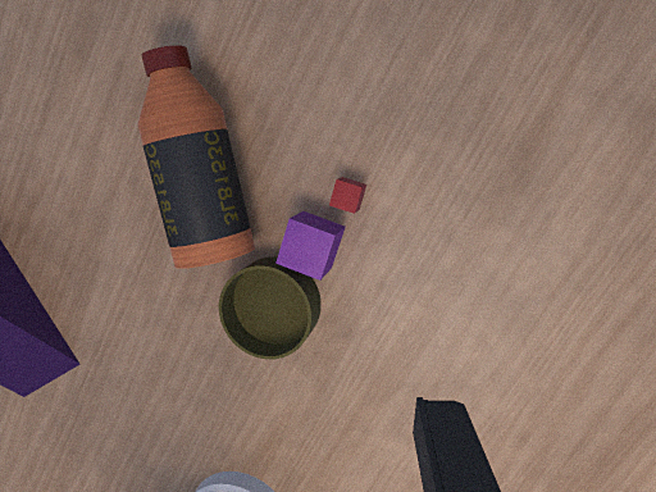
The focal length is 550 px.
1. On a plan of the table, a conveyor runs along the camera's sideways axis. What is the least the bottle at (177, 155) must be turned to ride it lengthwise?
78 deg
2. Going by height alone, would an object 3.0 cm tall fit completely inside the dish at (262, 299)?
No
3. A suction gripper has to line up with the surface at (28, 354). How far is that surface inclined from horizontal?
32 deg
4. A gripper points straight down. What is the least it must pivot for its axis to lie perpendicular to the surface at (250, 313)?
0 deg
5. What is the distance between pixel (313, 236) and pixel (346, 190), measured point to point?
3.8 cm
